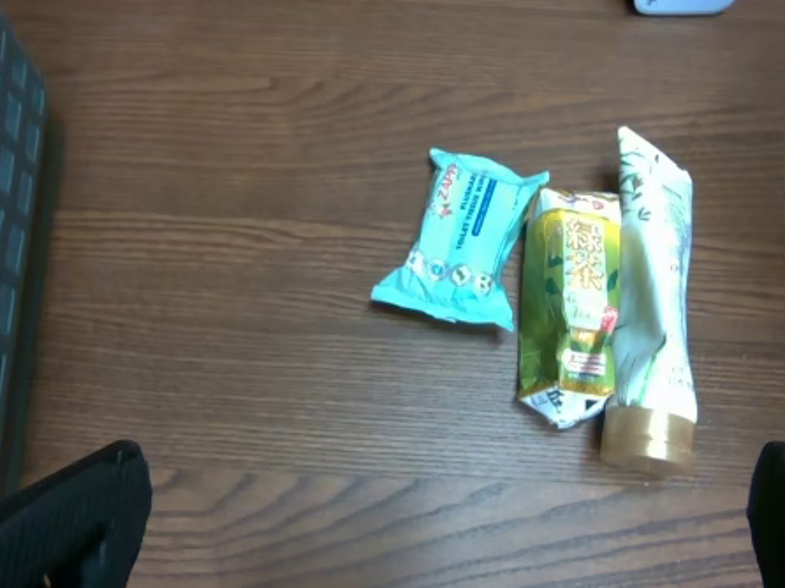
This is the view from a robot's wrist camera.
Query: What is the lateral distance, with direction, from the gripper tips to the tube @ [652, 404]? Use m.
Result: right by 0.112
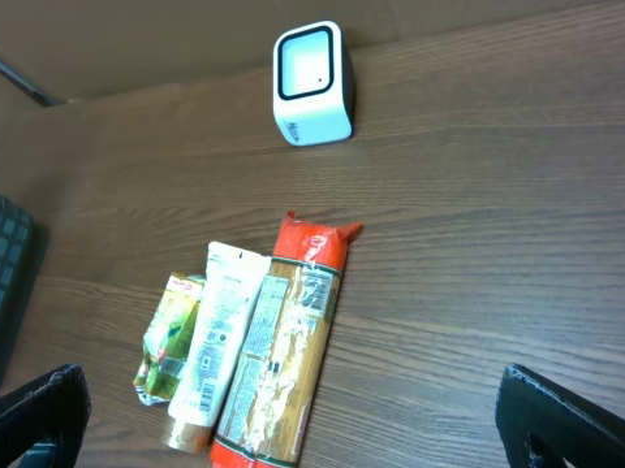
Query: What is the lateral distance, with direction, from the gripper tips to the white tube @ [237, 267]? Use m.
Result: left by 0.061
